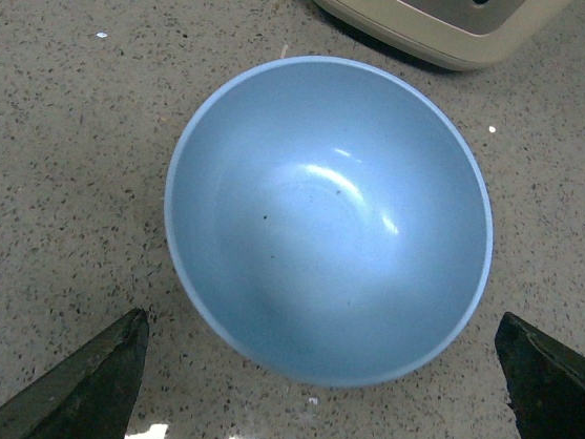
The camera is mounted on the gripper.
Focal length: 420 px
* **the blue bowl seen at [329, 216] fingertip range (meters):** 0.125
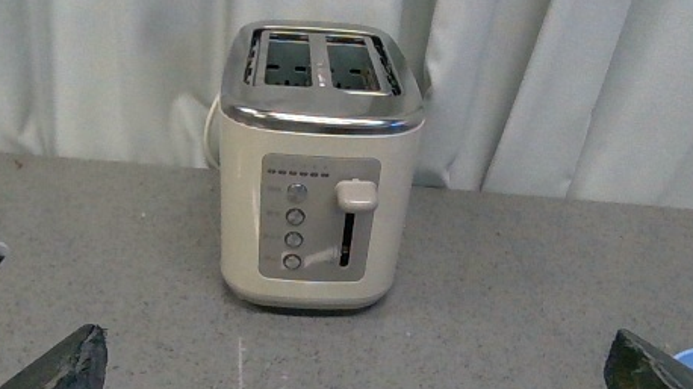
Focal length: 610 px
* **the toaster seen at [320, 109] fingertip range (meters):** 0.332
